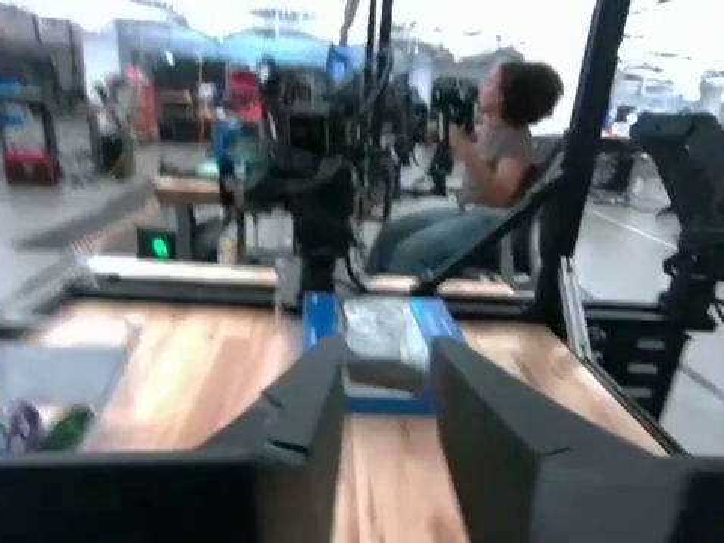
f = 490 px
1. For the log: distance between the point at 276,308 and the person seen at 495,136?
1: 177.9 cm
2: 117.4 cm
2
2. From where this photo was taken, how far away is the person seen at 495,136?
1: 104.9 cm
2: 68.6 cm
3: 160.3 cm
3
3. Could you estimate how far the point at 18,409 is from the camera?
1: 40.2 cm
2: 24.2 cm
1
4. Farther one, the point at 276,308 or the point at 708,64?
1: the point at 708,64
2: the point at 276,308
1
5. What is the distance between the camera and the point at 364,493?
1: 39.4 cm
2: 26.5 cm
1
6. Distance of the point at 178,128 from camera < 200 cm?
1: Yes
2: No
2
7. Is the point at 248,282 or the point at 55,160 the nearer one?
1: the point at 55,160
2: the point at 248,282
2
